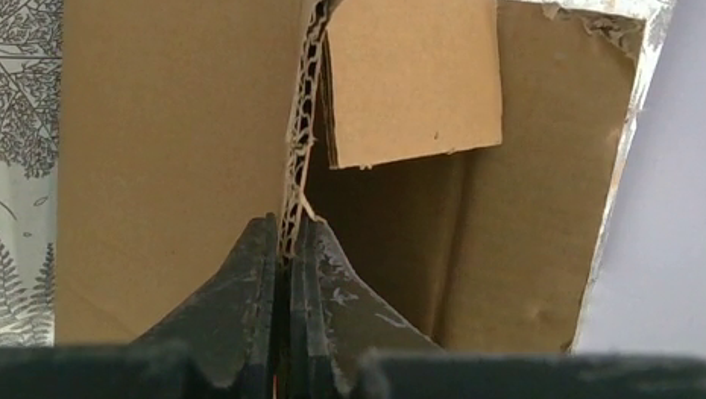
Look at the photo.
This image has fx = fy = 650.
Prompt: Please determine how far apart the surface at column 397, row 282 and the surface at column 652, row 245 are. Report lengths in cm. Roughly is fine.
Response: The surface at column 397, row 282 and the surface at column 652, row 245 are 59 cm apart.

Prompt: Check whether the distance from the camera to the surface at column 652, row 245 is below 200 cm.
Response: Yes

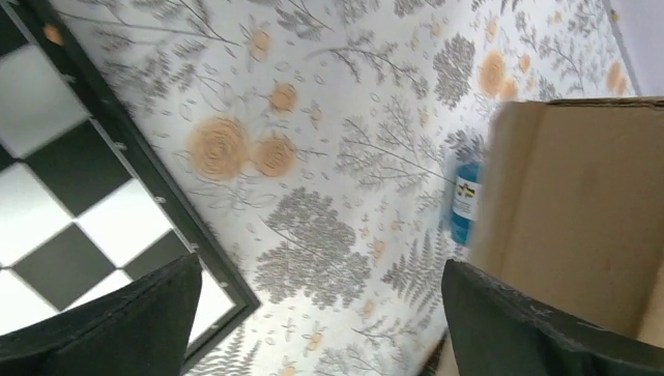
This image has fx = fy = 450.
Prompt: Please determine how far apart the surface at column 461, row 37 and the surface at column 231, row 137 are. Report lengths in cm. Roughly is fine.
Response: The surface at column 461, row 37 and the surface at column 231, row 137 are 23 cm apart.

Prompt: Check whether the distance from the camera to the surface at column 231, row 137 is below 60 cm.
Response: Yes

